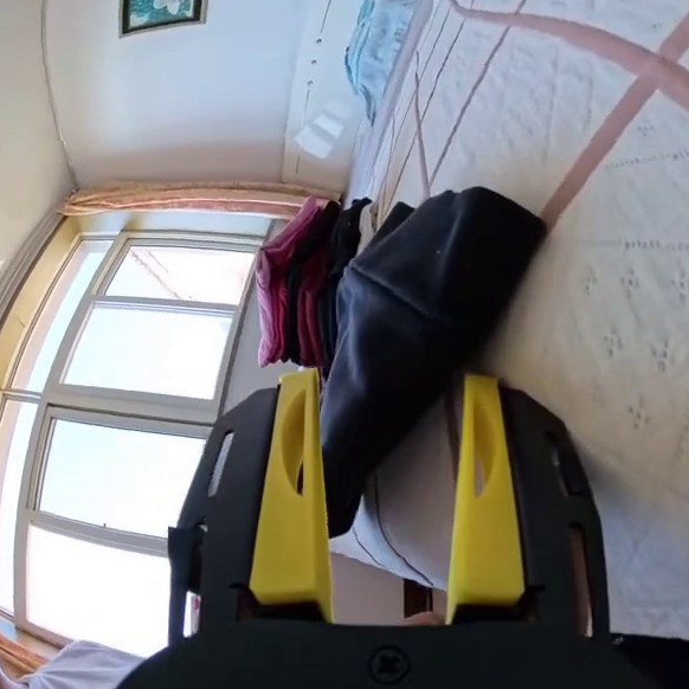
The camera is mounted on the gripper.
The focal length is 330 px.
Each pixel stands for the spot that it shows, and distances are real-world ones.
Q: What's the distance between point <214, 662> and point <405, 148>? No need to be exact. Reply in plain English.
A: Point <214, 662> and point <405, 148> sit about 65 cm from each other.
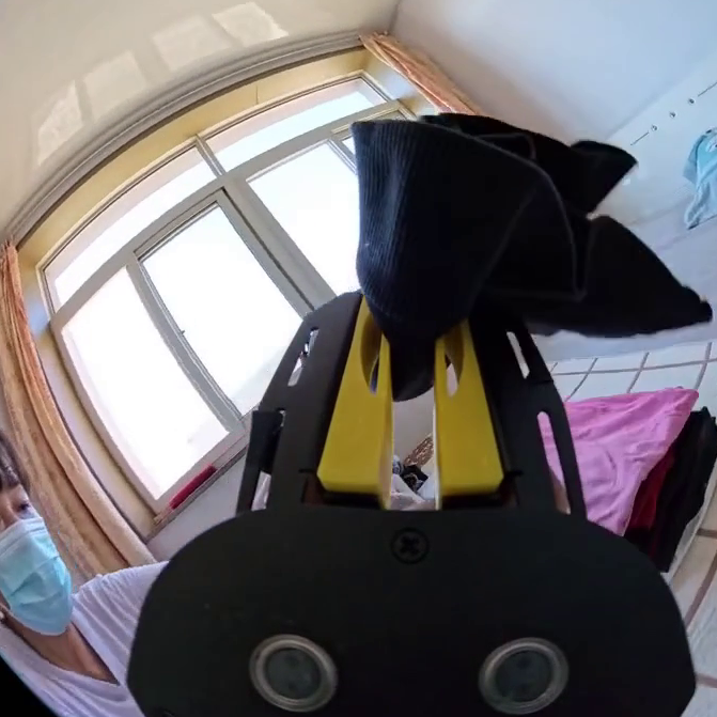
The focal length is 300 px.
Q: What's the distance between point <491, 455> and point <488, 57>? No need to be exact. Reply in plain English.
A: Point <491, 455> and point <488, 57> sit about 252 cm from each other.
